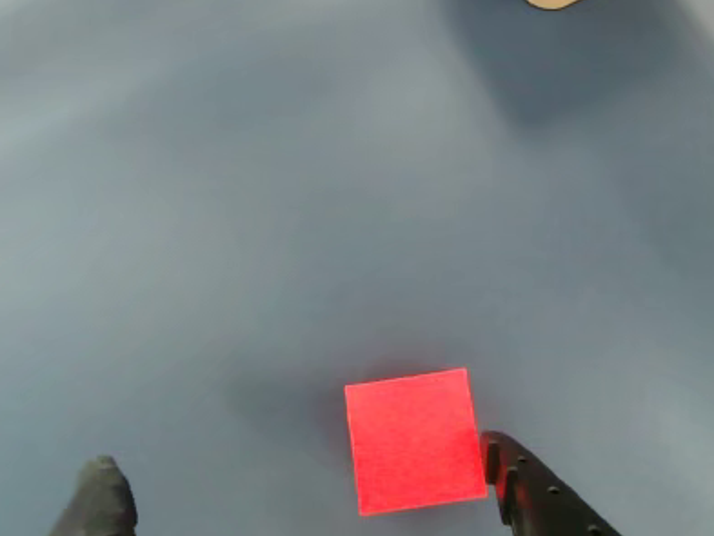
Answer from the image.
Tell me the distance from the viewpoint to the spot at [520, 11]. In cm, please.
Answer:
23.2 centimeters
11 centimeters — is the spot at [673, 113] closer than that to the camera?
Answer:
no
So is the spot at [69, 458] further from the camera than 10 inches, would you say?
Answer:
no
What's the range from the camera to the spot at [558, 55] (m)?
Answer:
0.226 meters
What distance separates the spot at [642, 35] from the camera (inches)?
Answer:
8.8 inches
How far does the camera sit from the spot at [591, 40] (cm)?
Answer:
22.5 centimeters
